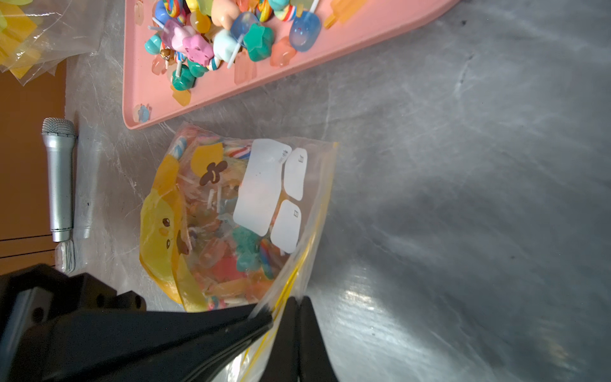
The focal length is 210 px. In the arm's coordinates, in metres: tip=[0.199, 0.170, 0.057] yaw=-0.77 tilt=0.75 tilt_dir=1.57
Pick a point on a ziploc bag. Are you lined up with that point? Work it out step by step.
Ziploc bag: at (234, 211)
Going straight down, the gripper lands at: (341, 275)
Error right in the image ≈ -0.072 m
Error up in the image ≈ 0.036 m
Image right, in the arm's axes = (cos(yaw), sin(yaw)) = (cos(-0.77), sin(-0.77)) = (0.718, -0.696)
Image up, in the arm's axes = (-sin(yaw), cos(yaw)) = (0.696, 0.718)
Move = error right × image right + error up × image up = -0.072 × (0.718, -0.696) + 0.036 × (0.696, 0.718) = (-0.027, 0.076) m
Goal = tip + move = (0.199, 0.170) + (-0.027, 0.076) = (0.172, 0.246) m
Length of the move = √((-0.027)² + 0.076²) = 0.081 m
Lined up (within 0.02 m)? 0.081 ≥ 0.02, so no
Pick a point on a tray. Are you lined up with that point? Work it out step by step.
Tray: at (385, 19)
Going straight down, the gripper lands at: (341, 275)
Error right in the image ≈ 0.029 m
Error up in the image ≈ 0.140 m
Image right, in the arm's axes = (cos(yaw), sin(yaw)) = (cos(-0.77), sin(-0.77)) = (0.718, -0.696)
Image up, in the arm's axes = (-sin(yaw), cos(yaw)) = (0.696, 0.718)
Move = error right × image right + error up × image up = 0.029 × (0.718, -0.696) + 0.140 × (0.696, 0.718) = (0.118, 0.080) m
Goal = tip + move = (0.199, 0.170) + (0.118, 0.080) = (0.317, 0.250) m
Length of the move = √(0.118² + 0.080²) = 0.143 m
Lined up (within 0.02 m)? 0.143 ≥ 0.02, so no
